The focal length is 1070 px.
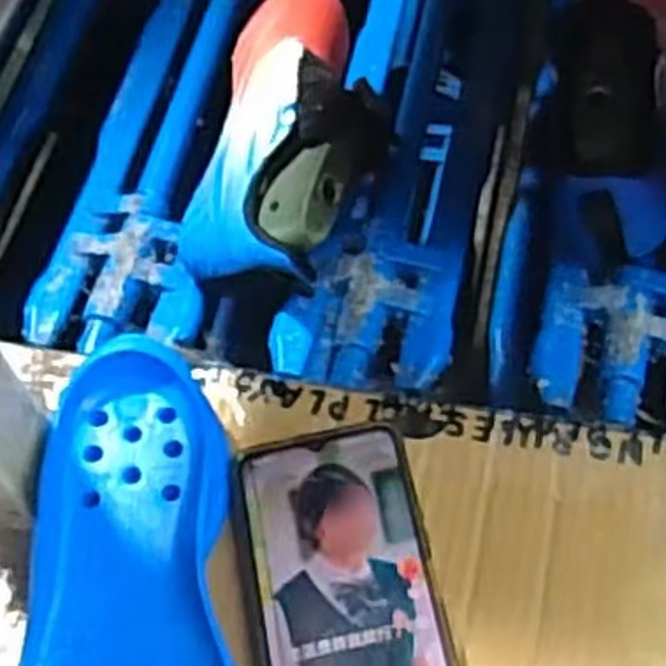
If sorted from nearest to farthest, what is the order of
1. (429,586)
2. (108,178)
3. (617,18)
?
(429,586)
(617,18)
(108,178)

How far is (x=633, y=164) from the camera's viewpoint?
53.6 cm

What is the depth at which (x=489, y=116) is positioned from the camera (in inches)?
25.47

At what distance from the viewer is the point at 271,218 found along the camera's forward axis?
57.4 centimetres

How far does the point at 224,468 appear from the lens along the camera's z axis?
46.6 centimetres

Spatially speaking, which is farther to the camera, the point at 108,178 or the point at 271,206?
the point at 108,178

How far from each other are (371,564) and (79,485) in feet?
0.415

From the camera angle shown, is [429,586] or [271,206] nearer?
[429,586]

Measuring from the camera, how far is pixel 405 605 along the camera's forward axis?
17.03 inches

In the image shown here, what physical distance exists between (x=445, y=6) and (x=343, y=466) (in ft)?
1.193

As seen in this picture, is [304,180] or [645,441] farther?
[304,180]

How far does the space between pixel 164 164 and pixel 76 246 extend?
0.076 m

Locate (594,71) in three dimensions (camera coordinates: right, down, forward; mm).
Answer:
(132, -131, 535)

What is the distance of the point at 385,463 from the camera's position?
46.6 centimetres

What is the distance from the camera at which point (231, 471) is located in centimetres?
47.3

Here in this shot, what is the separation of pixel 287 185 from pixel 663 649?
30.4 cm

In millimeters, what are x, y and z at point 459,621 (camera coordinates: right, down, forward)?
(53, 121, 439)

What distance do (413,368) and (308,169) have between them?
0.395ft

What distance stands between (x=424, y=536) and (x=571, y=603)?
0.224 ft

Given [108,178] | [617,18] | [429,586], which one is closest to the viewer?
[429,586]

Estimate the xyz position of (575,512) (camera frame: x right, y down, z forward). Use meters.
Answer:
(0.107, 0.079, 0.462)

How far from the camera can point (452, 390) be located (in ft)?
2.681

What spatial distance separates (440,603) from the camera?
43.8 centimetres
